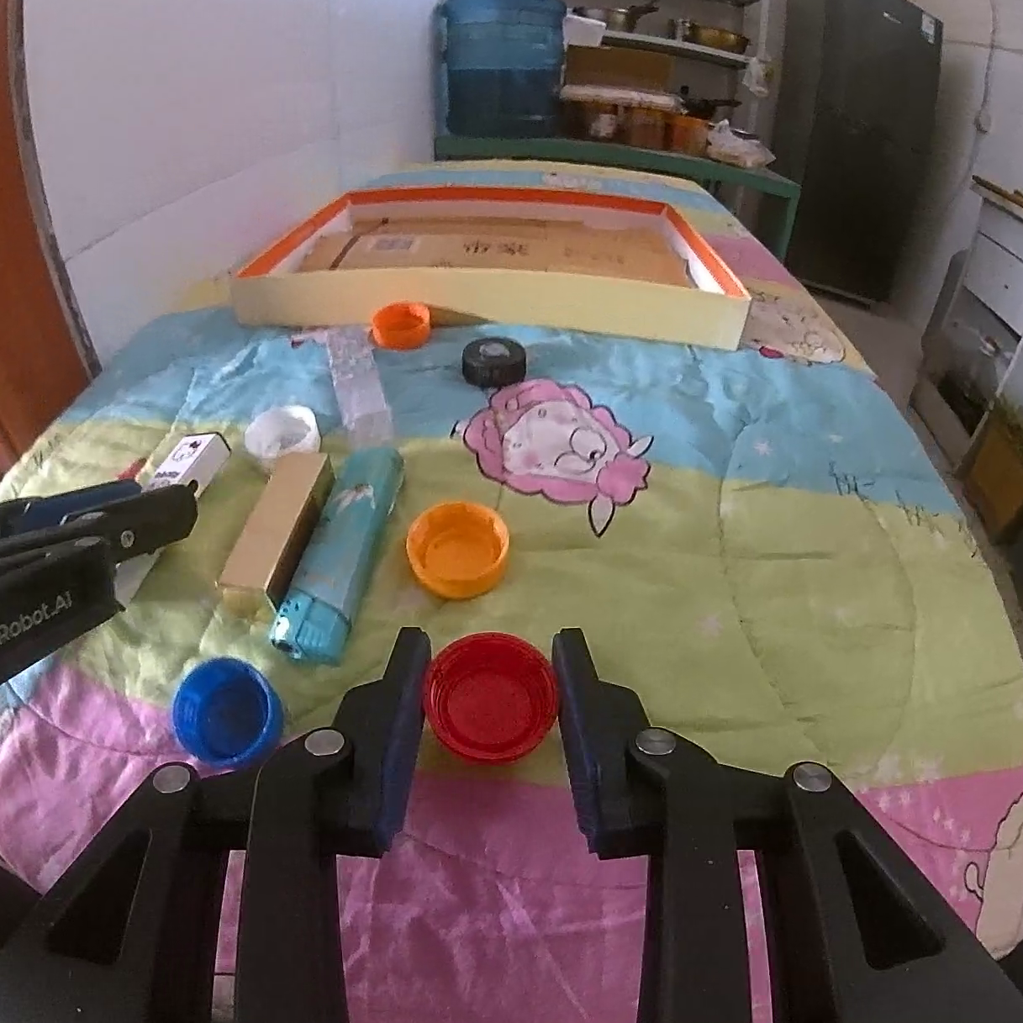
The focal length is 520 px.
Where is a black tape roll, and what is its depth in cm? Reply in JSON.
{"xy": [494, 360], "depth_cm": 22.5}
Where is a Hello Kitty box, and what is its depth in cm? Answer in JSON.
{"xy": [190, 459], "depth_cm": 16.9}
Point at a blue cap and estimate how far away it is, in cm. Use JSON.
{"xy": [225, 711], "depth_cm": 12.3}
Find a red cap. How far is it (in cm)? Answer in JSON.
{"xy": [493, 698], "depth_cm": 10.7}
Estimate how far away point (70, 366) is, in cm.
24.4
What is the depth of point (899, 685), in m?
0.126
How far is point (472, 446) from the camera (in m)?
0.200
